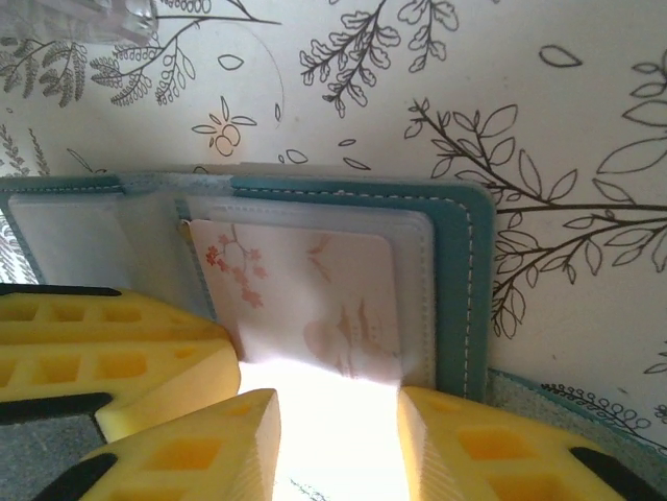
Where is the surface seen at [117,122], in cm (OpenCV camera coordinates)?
(-6.0, -3.5, 11.1)

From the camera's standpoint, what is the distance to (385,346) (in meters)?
0.088

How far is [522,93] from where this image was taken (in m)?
0.061

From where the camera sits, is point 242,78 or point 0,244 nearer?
point 242,78

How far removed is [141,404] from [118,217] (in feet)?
0.171

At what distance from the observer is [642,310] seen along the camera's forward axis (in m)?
0.066

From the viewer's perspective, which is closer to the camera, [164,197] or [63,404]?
[63,404]

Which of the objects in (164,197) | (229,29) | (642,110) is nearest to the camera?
(642,110)

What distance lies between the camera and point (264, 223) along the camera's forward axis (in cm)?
8.9

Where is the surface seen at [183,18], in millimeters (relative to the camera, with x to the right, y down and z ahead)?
(-32, -49, 85)

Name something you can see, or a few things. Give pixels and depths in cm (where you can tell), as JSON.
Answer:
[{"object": "transparent plastic tray", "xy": [104, 16]}, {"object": "pale pink card", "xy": [313, 292], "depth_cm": 9.1}]

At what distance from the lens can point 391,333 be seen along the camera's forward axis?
0.086 m

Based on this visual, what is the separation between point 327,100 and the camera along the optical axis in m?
0.077

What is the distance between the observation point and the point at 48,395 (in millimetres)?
75

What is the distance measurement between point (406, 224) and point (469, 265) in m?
0.014

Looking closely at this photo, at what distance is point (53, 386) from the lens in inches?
3.05

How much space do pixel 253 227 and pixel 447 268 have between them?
0.140ft

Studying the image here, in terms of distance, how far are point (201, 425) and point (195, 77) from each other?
0.073m
